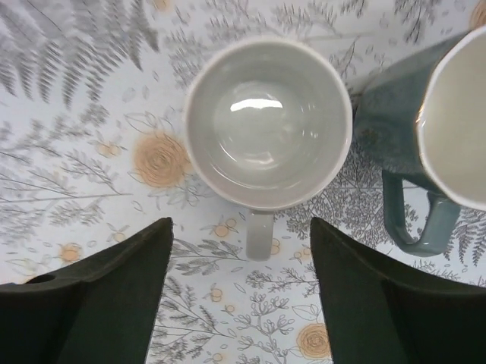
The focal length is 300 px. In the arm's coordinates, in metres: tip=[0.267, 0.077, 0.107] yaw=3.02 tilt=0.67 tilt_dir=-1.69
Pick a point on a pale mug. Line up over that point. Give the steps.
Pale mug: at (267, 122)
Spot straight below the gripper: (242, 183)
Gap right in the image ≈ 0.019 m
Gap up in the image ≈ 0.050 m
Image right, in the arm's axes = (cos(yaw), sin(yaw)) = (cos(3.02), sin(3.02)) = (-0.993, 0.121)
Image up, in the arm's axes = (-sin(yaw), cos(yaw)) = (-0.121, -0.993)
Move = gap right × image right + gap up × image up = 0.019 × (-0.993, 0.121) + 0.050 × (-0.121, -0.993) = (-0.025, -0.047) m
New position = tip + move = (0.267, 0.077) + (-0.025, -0.047) = (0.242, 0.030) m
Length of the move = √((-0.025)² + (-0.047)²) = 0.053 m
Lined up already (within 0.02 m)? 0.053 ≥ 0.02, so no
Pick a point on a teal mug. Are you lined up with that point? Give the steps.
Teal mug: at (456, 114)
Spot straight below the gripper: (242, 183)
Gap right in the image ≈ 0.137 m
Gap up in the image ≈ 0.055 m
Image right, in the arm's axes = (cos(yaw), sin(yaw)) = (cos(3.02), sin(3.02)) = (-0.993, 0.121)
Image up, in the arm's axes = (-sin(yaw), cos(yaw)) = (-0.121, -0.993)
Move = gap right × image right + gap up × image up = 0.137 × (-0.993, 0.121) + 0.055 × (-0.121, -0.993) = (-0.143, -0.038) m
New position = tip + move = (0.267, 0.077) + (-0.143, -0.038) = (0.124, 0.039) m
Length of the move = √((-0.143)² + (-0.038)²) = 0.148 m
Lined up (within 0.02 m)? 0.148 ≥ 0.02, so no
